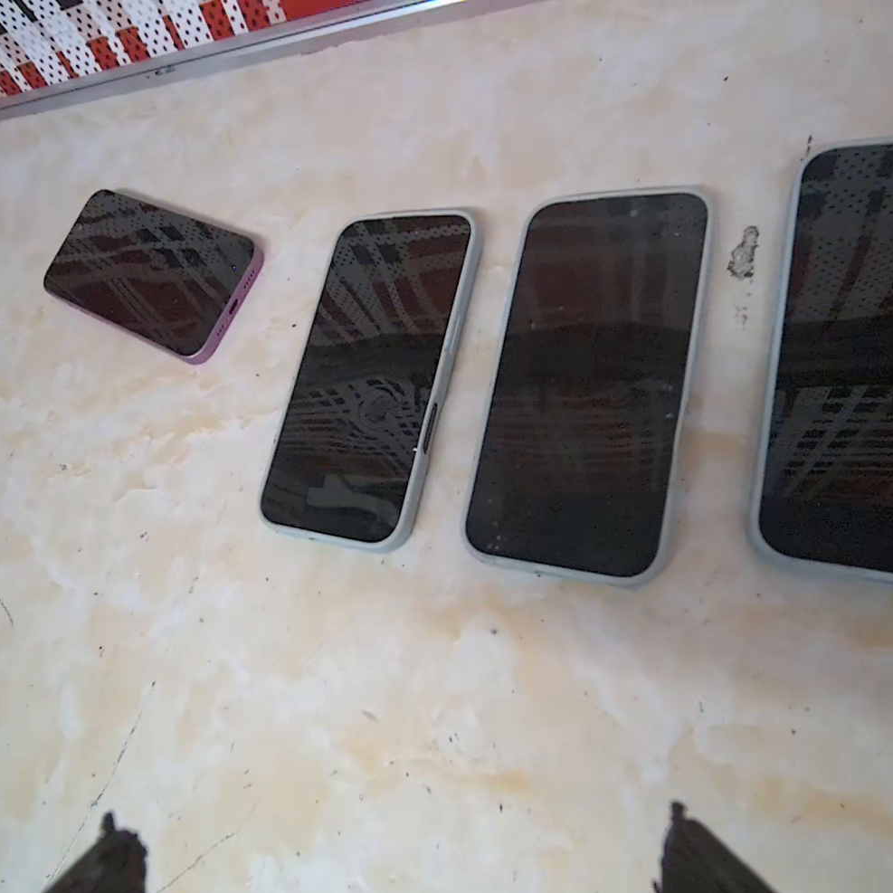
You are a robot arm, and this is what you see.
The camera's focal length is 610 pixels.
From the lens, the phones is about 23.1 cm away.
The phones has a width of 7.0 cm.
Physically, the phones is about 14.7 cm in length.
